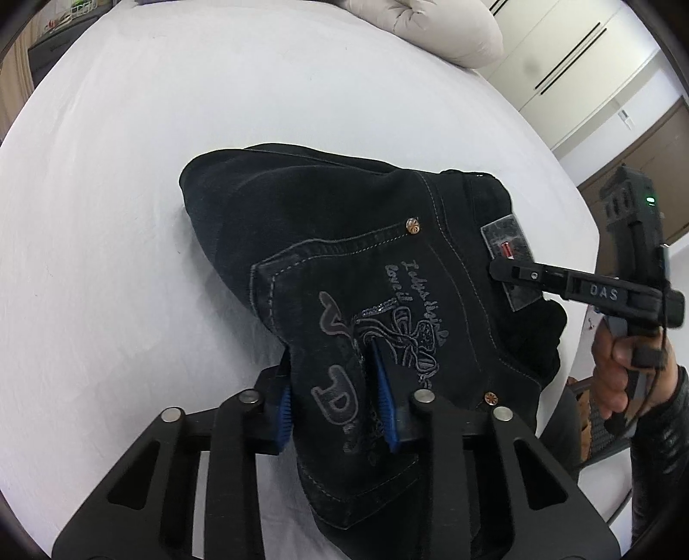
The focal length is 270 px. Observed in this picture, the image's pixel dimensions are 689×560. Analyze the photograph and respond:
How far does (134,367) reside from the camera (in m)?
0.098

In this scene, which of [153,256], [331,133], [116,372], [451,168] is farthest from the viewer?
[451,168]

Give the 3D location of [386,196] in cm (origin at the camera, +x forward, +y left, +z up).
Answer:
(14.7, -2.9, 4.8)

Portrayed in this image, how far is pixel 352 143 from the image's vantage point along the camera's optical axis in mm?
212

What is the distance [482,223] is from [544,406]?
0.706 feet

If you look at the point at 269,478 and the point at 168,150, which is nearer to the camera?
the point at 269,478

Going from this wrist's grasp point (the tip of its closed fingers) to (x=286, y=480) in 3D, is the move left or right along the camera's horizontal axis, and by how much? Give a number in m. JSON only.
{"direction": "left", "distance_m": 0.025}

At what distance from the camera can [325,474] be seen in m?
0.084

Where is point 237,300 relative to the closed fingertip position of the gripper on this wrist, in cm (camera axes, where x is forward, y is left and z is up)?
(0.1, 5.0, 2.4)

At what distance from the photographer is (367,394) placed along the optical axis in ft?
0.320

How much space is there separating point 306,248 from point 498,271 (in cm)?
14.7

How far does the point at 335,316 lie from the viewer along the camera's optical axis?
0.103 m

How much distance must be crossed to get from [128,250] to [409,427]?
155 mm

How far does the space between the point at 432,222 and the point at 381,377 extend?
0.112 metres

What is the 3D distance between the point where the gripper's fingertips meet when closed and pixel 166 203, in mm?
129

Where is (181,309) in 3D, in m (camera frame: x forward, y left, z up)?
(0.118, 0.077, -0.015)

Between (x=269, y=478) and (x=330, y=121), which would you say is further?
(x=330, y=121)

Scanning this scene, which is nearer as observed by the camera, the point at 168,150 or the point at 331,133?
the point at 168,150

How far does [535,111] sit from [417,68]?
2.122 metres

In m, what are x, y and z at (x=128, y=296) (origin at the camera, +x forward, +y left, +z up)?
(0.108, 0.107, -0.009)

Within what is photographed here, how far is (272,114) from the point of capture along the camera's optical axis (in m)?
0.192

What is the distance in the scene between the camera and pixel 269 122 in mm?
187

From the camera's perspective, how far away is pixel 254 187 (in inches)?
4.25

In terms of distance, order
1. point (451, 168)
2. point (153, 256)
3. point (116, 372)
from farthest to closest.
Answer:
point (451, 168) → point (153, 256) → point (116, 372)

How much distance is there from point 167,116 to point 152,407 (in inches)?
8.12

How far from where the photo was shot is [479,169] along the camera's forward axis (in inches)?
11.61

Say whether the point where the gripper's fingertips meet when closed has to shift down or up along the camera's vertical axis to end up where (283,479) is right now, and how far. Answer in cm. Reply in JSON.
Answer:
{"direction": "down", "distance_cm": 6.5}
